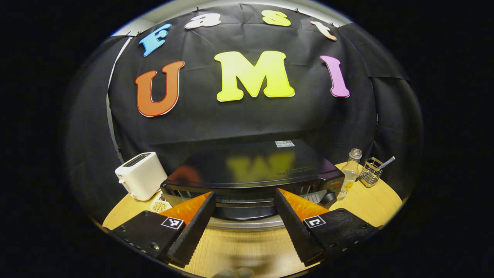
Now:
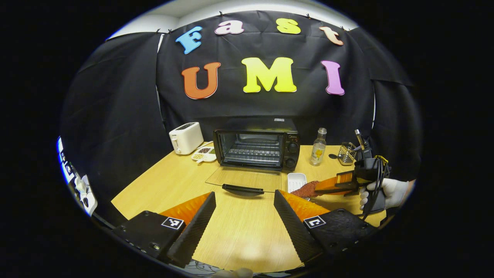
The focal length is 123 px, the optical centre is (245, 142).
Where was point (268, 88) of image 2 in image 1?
[254, 94]
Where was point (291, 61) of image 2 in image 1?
[283, 55]
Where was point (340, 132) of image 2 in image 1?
[346, 142]
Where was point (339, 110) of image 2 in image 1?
[344, 116]
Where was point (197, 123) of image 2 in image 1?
[153, 154]
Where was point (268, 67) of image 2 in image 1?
[253, 63]
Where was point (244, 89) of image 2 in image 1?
[219, 97]
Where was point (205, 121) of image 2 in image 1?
[165, 150]
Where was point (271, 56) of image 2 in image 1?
[256, 50]
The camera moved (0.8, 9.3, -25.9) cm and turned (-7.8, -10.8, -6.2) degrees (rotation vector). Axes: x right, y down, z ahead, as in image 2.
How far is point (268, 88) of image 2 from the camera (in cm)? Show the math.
Match in image 1: (254, 94)
Lens distortion: too large to triangulate
Estimated depth ≈ 66.1 cm
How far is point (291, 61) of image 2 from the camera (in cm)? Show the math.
Match in image 1: (283, 55)
Lens distortion: too large to triangulate
Estimated depth ≈ 56.2 cm
